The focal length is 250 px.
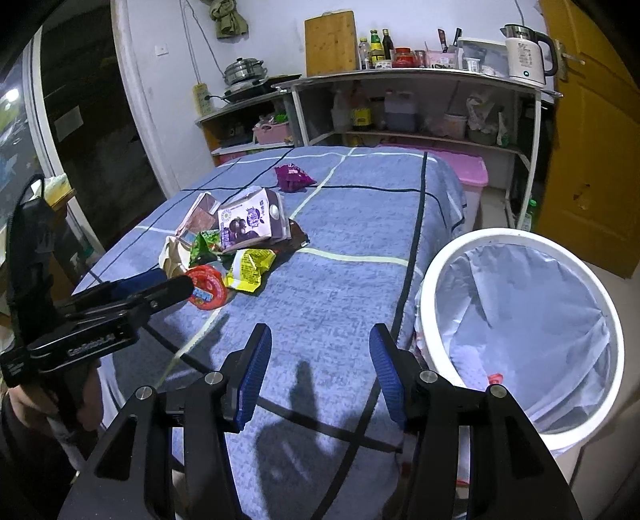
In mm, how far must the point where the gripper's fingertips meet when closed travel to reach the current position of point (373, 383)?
55

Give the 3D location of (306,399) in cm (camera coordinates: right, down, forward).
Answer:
(-0.8, 8.5, 14.6)

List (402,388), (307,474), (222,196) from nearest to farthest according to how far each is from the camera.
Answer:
1. (402,388)
2. (307,474)
3. (222,196)

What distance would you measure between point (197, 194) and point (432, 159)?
50.0 centimetres

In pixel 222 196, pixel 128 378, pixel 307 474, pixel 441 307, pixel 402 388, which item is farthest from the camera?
pixel 222 196

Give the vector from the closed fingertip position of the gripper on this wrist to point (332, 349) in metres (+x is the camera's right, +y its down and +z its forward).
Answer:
(0.009, 0.021, 0.042)

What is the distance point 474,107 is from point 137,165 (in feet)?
11.604

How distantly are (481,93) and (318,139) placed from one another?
32.46 inches

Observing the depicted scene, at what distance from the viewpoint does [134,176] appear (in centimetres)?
240.7

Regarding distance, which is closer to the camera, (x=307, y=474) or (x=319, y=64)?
(x=307, y=474)

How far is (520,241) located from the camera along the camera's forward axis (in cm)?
22.0

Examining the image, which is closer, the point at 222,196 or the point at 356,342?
the point at 356,342

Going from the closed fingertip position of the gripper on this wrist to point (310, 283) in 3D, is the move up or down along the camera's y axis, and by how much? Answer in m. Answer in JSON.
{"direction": "up", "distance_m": 0.024}

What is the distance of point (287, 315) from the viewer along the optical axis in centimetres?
20.3

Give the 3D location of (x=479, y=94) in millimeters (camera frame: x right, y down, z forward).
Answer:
(656, -710, 645)

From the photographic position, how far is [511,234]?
8.76 inches

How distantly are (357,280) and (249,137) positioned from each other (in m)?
1.357

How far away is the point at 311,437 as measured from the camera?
0.417ft

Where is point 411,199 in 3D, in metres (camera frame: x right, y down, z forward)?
(0.123, -0.094, 0.303)

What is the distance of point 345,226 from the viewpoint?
27.9 centimetres

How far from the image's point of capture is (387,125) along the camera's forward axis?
3.489ft

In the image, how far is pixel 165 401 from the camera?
0.064 m

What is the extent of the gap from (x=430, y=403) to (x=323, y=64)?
151.0cm

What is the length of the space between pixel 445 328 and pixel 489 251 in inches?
4.39

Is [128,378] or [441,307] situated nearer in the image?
[128,378]

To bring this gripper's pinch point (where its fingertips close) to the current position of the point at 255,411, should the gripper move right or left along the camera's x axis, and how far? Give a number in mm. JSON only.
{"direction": "left", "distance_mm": 44}

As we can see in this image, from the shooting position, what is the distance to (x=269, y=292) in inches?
8.97
